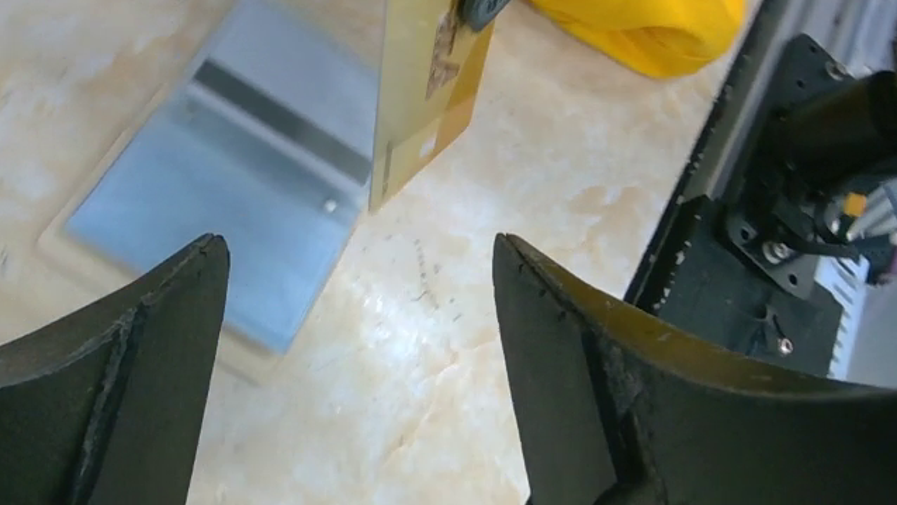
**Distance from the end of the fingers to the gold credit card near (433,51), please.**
approximately 0.056 m

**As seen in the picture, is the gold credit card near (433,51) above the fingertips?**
yes

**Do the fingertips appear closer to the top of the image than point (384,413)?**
yes

